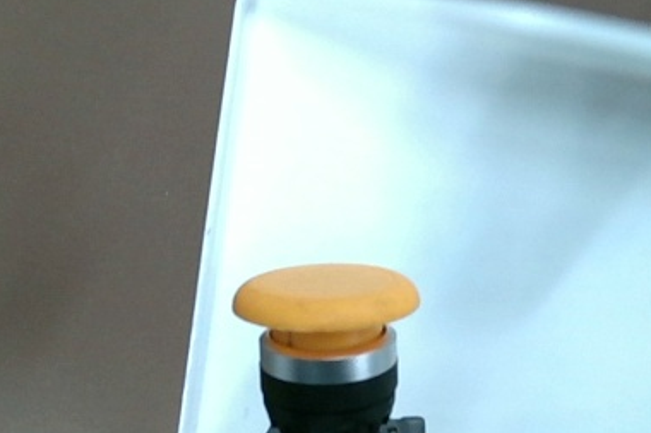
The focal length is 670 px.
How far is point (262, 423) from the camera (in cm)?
25.2
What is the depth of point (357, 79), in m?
0.218
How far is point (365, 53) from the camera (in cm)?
21.6
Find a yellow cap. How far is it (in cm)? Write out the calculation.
Pixel: (317, 307)
Edges: (233, 308), (415, 308)
Apparent span = 415 − 233 = 182 px
Real span ≈ 3.8 cm
Depth = focal length × real span ÷ apparent span = 670 × 3.8 ÷ 182 = 14.0 cm
